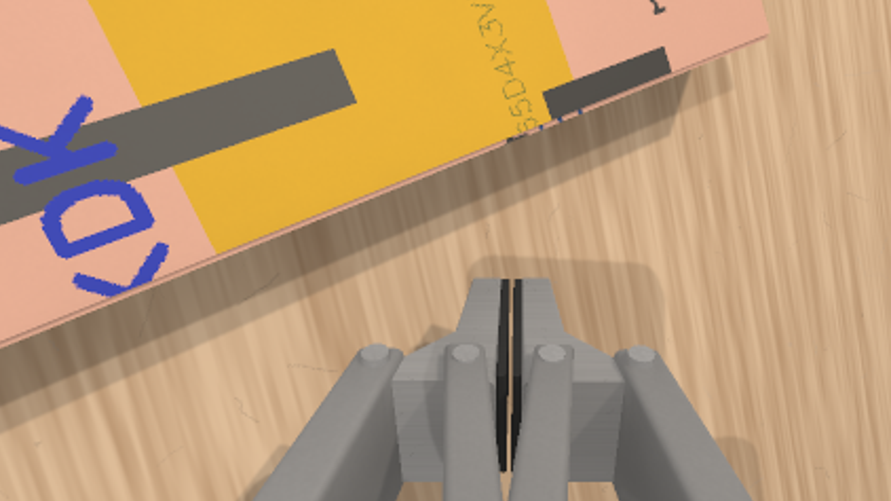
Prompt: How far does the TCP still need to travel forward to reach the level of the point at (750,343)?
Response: 3 cm

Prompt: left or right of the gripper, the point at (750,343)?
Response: right

